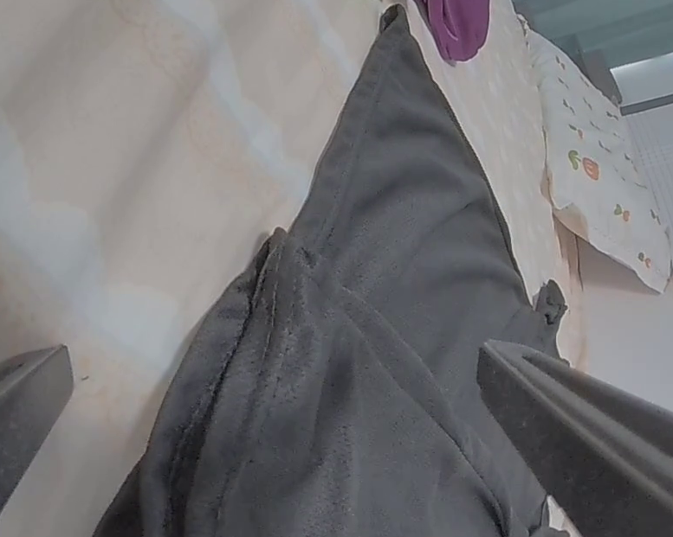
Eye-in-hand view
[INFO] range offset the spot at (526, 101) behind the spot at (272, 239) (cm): 64.7
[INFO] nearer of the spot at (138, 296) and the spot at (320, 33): spot at (138, 296)
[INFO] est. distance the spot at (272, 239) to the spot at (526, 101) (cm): 80.6
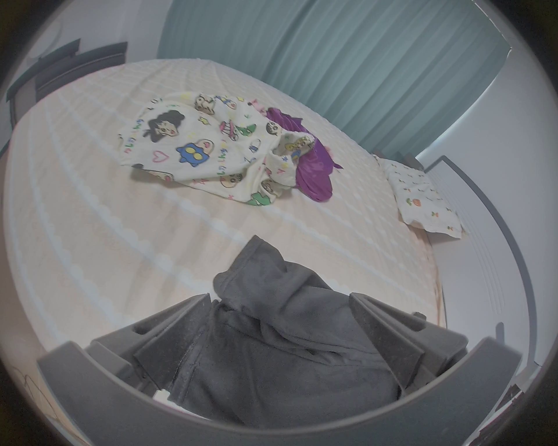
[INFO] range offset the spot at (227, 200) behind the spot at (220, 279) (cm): 6.2
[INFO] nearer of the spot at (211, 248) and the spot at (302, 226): spot at (211, 248)
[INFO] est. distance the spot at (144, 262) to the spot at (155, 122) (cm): 19.3
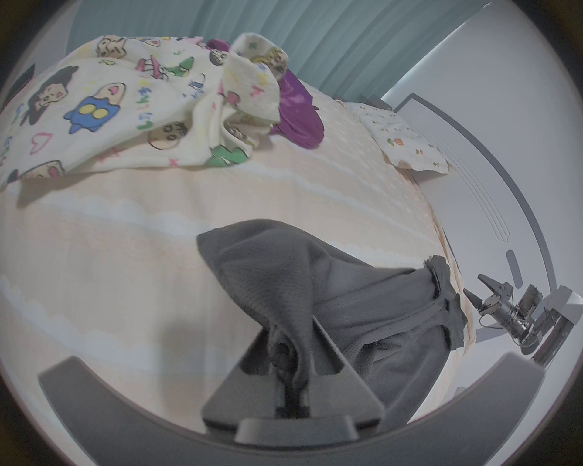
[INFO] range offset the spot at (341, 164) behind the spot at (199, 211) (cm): 16.1
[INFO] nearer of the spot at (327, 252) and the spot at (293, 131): spot at (327, 252)
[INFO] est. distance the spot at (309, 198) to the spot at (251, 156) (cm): 7.5
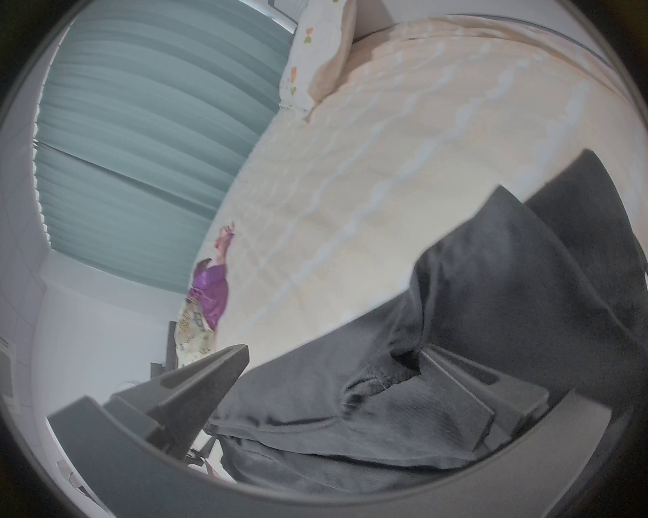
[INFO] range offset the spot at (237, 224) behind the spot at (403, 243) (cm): 37.6
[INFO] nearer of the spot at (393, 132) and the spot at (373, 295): spot at (373, 295)
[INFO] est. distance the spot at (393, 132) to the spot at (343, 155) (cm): 7.1
